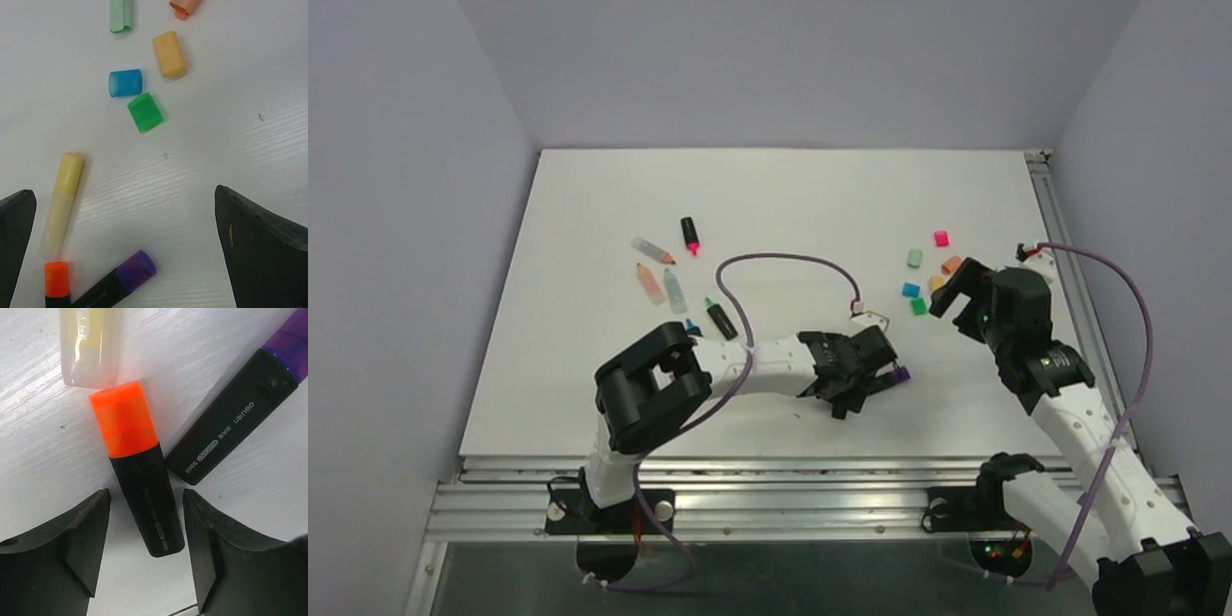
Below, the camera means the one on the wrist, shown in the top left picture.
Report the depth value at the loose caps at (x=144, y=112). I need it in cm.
30.0 cm
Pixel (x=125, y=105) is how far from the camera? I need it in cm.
31.8 cm
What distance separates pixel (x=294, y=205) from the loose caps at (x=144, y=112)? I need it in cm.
15.4 cm
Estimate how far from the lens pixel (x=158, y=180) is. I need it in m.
0.301 m
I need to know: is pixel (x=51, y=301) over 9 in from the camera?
Yep
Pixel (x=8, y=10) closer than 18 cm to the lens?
Nope
